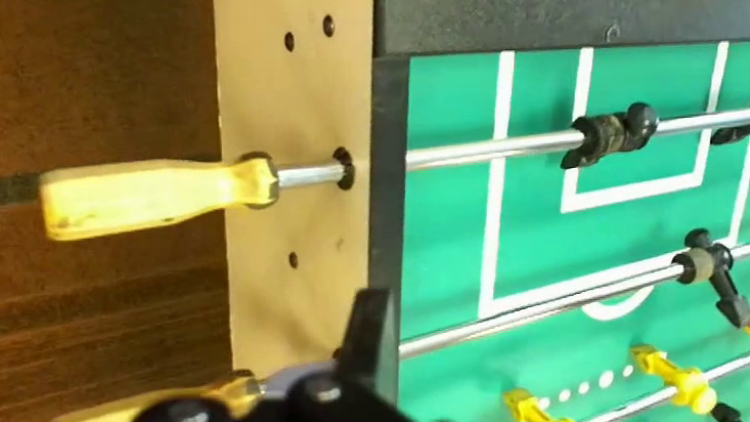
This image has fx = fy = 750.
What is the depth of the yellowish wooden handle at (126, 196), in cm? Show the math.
True size ≈ 12.5 cm
Edge pixels: (43, 207), (276, 178)
Size in the image = √((276 - 43)² + (207 - 178)²) = 235 px
Distance from the camera = focal length × true size / size in the image = 750 × 12.5 / 235 = 39.9 cm
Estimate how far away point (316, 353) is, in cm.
59.9
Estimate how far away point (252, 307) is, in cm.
71.8
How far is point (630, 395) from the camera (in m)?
0.93
